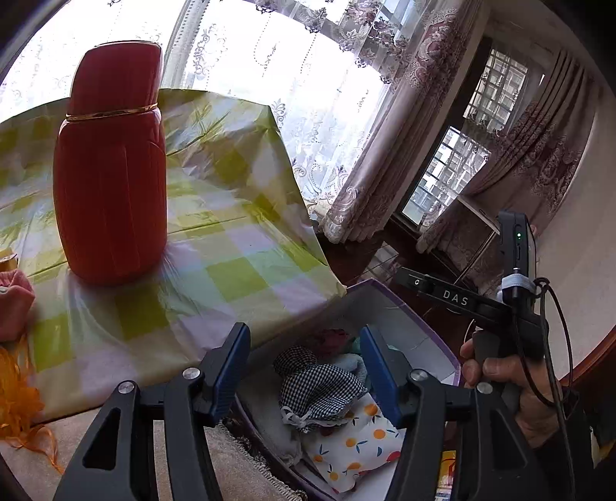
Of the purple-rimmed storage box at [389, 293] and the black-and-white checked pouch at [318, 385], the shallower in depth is the black-and-white checked pouch.
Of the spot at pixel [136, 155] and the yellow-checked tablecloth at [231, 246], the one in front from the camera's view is the spot at pixel [136, 155].
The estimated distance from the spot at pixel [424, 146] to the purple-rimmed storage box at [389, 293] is 124.5 cm.
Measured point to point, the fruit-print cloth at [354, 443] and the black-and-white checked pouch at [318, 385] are 9.4 cm apart.
